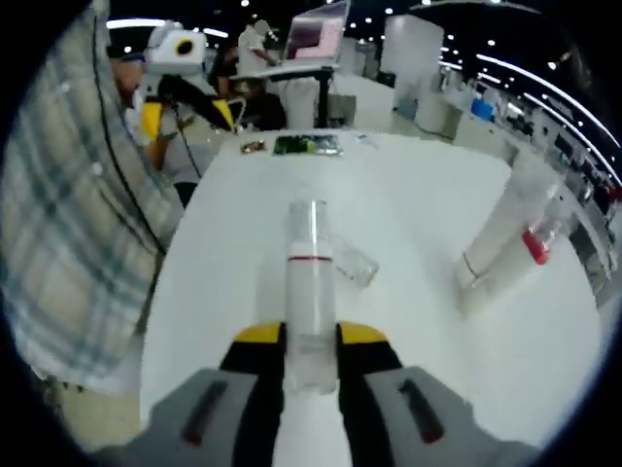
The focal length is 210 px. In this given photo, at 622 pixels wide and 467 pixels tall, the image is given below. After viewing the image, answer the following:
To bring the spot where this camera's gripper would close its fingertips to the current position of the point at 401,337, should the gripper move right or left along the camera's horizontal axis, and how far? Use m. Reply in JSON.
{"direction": "right", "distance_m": 0.079}

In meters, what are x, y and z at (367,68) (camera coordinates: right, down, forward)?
(1.414, -4.093, 3.735)

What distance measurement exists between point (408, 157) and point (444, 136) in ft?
11.766

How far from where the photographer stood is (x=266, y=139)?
47.3 centimetres

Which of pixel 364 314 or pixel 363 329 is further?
pixel 364 314

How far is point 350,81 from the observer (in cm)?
151.7

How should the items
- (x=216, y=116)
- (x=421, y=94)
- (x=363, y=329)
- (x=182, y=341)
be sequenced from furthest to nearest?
(x=421, y=94)
(x=216, y=116)
(x=182, y=341)
(x=363, y=329)

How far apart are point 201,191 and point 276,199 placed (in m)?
0.149

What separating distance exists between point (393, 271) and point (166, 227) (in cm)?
33.1

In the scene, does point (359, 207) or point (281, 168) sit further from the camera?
point (281, 168)

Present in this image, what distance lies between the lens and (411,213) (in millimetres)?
295

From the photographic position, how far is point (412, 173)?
0.383m

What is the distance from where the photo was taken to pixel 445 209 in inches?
12.07

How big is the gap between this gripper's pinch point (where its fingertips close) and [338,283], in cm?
8.9

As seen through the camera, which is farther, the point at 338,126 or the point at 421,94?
the point at 421,94

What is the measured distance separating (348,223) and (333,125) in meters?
1.893

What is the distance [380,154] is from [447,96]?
325.0cm

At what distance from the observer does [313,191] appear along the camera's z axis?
0.324 m

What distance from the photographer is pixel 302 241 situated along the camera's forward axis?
4.65 inches

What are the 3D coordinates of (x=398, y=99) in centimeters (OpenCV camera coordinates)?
(186.1, -281.2, 336.8)

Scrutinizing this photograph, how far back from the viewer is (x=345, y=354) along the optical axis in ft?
0.250

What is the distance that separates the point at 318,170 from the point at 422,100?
357.9cm

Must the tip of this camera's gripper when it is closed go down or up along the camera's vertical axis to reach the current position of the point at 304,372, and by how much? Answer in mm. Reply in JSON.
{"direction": "down", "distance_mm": 19}

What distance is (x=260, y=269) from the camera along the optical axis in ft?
0.735

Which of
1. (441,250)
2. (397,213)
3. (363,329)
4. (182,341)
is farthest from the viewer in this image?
(397,213)

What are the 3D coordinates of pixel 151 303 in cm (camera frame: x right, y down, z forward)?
(-20.0, 8.9, 18.4)

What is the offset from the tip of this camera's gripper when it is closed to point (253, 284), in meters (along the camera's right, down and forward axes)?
(-0.075, 0.002, 0.084)
